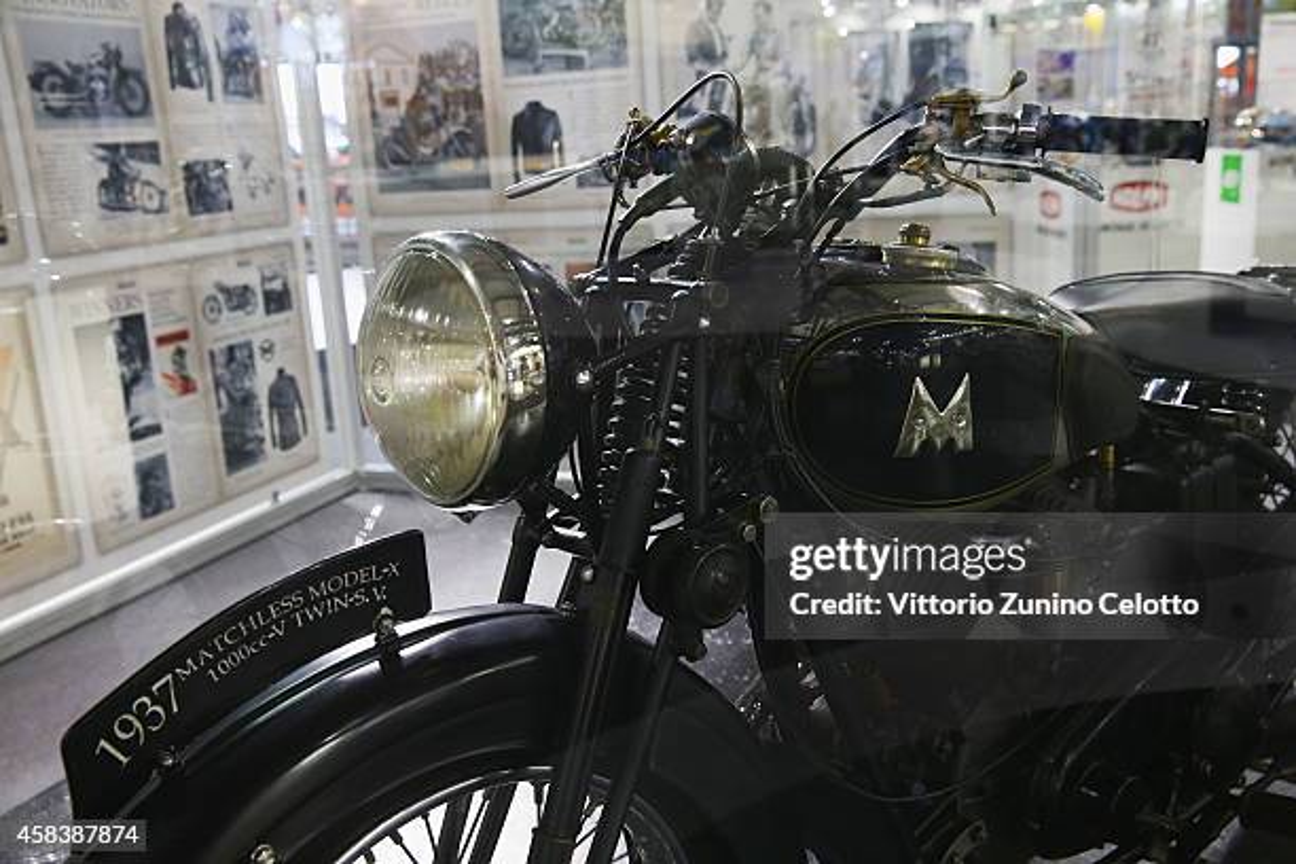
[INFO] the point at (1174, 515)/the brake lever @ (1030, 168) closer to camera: The brake lever @ (1030, 168).
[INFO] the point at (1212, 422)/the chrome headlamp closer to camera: The chrome headlamp.
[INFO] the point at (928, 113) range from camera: 4.4 feet.
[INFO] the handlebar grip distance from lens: 4.4 feet.
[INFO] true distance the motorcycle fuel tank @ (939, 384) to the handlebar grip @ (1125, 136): 0.8 feet.
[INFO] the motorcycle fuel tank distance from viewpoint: 4.5 feet.
